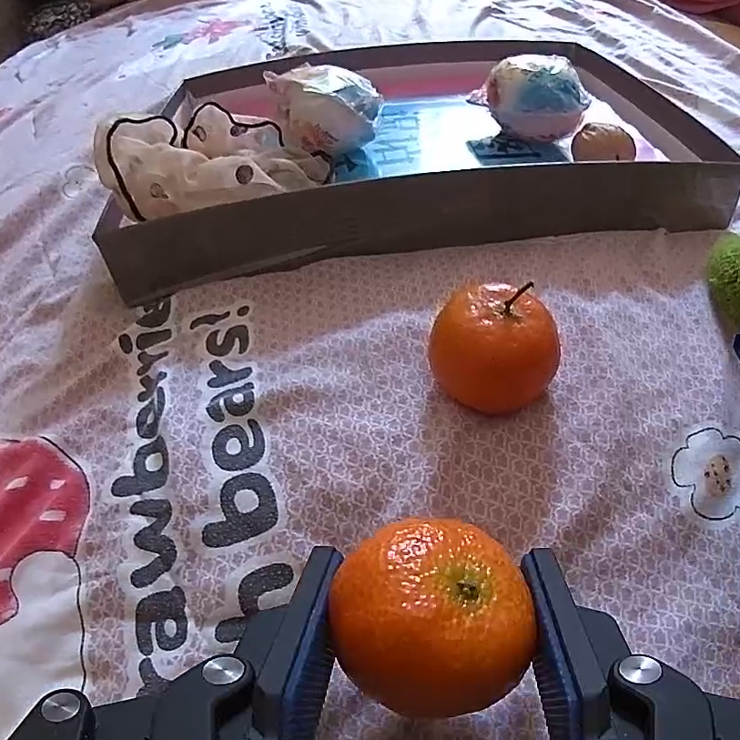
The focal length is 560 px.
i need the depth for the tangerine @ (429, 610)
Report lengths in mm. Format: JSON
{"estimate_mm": 90}

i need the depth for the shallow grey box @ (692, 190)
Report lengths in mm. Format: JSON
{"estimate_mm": 230}

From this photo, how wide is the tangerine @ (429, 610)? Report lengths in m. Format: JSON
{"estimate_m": 0.037}

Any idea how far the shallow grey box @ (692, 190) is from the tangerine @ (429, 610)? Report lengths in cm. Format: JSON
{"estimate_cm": 23.2}

